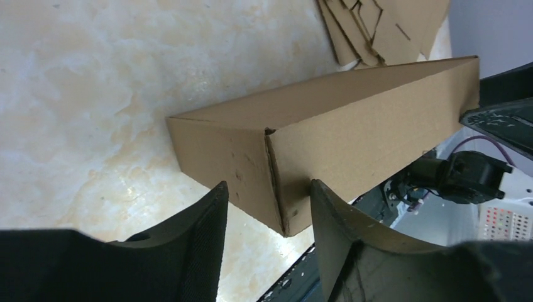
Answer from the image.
What's the sideways correction so the jaws line up with the box at (352, 119)? Use centimetres. No need to be exact. Answer in JSON. Use signs: + is right. Answer: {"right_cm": 5}
Would the hand remain short of the box at (352, 119) following a 7 centimetres forward move along its axis? Answer in JSON. Answer: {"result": false}
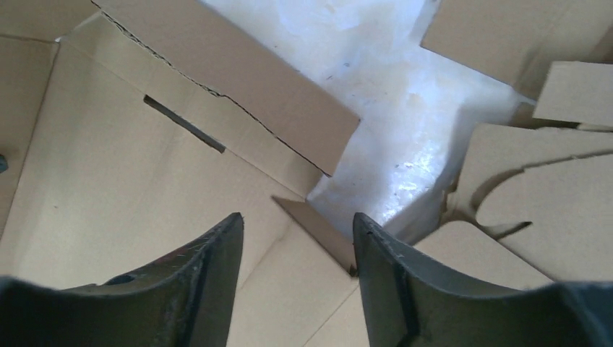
What's the sideways correction so the jaws line up with the paper box at (131, 173)? Use centimetres. No need to be exact. Answer in JSON. Use signs: + is right. Answer: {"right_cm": -12}
Would the hand remain short of the paper box at (131, 173) following a 4 centimetres forward move along its axis? Answer in JSON. Answer: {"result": true}
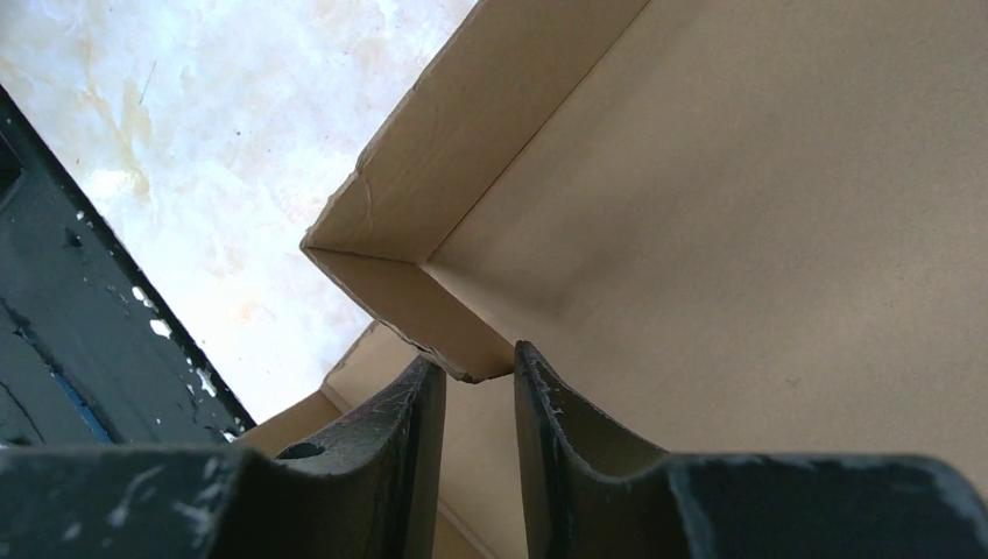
What's the sideways correction so the jaws line up with the box at (759, 233)? Use centimetres. No need to be exact. Answer in JSON. Count right as positive. Answer: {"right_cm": 9}
Would the hand remain short of the box at (759, 233) following a 6 centimetres forward move along its axis? Answer in JSON. Answer: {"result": false}
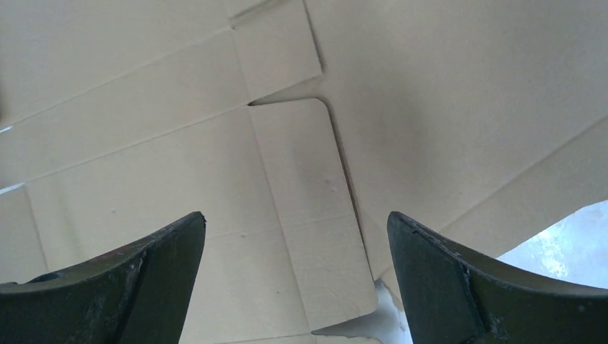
Would the hand remain short of the paper box at (293, 165) following a 3.7 centimetres forward move along its axis? Answer in JSON. Answer: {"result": true}
